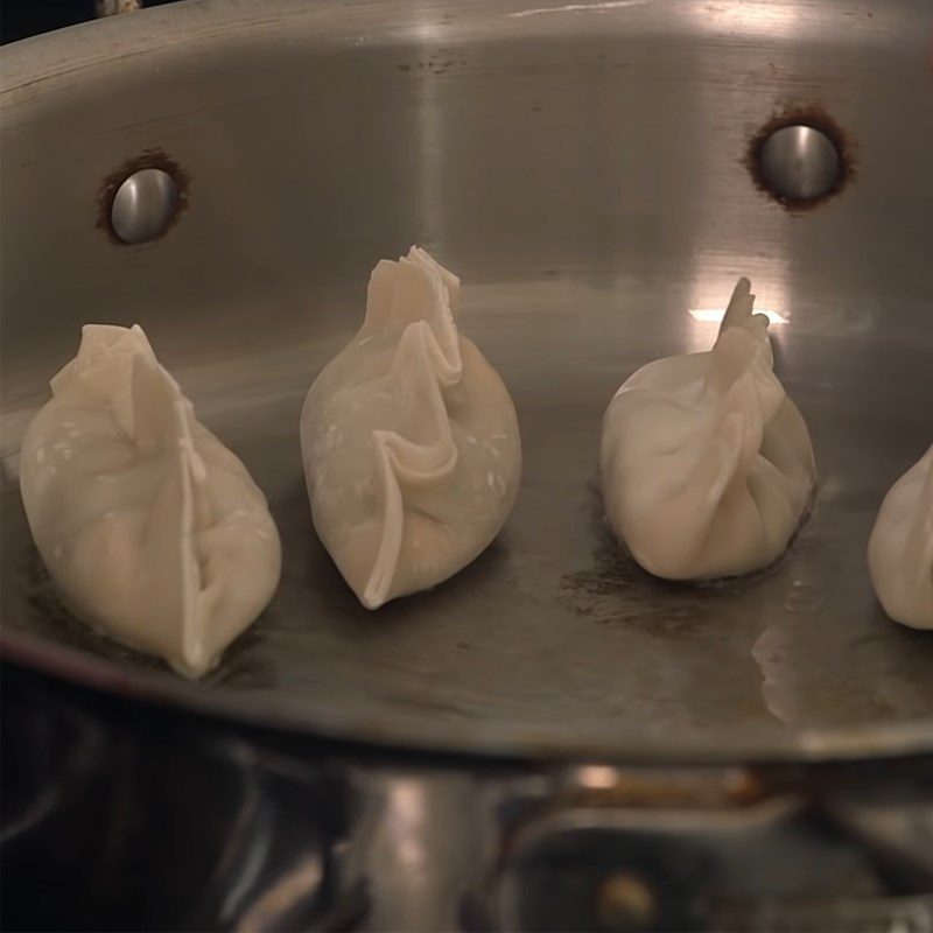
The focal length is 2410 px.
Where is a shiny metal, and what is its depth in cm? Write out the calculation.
Position in the image: (799, 163)
Edge pixels: (759, 152), (840, 175)
Apparent span = sqrt((840 - 759)^2 + (175 - 152)^2) = 84 px
Actual span: about 1.8 cm
Distance from the camera = focal length * actual span / apparent span = 2410 * 1.8 / 84 = 51.6 cm
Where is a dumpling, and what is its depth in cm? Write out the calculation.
Position in the image: (409, 440)
Edge pixels: (402, 594), (416, 247)
Apparent span = sqrt((416 - 402)^2 + (594 - 247)^2) = 347 px
Actual span: about 6.4 cm
Distance from the camera = focal length * actual span / apparent span = 2410 * 6.4 / 347 = 44.4 cm
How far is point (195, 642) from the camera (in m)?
0.41
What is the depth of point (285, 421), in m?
0.49
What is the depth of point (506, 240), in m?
0.52
